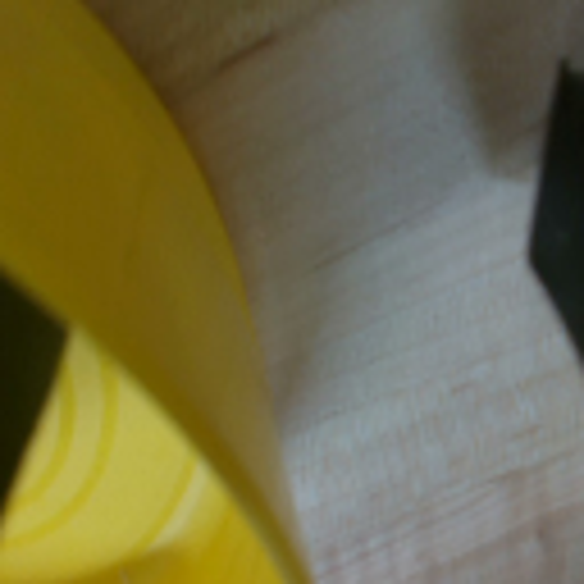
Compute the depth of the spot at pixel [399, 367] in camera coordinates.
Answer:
8.9cm.
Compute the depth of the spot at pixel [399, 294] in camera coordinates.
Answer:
8.3cm.
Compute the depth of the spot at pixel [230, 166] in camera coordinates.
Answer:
7.5cm.
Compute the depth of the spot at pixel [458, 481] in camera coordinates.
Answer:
9.9cm.
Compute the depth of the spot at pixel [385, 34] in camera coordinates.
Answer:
6.9cm.
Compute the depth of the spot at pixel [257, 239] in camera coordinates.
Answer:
7.9cm.
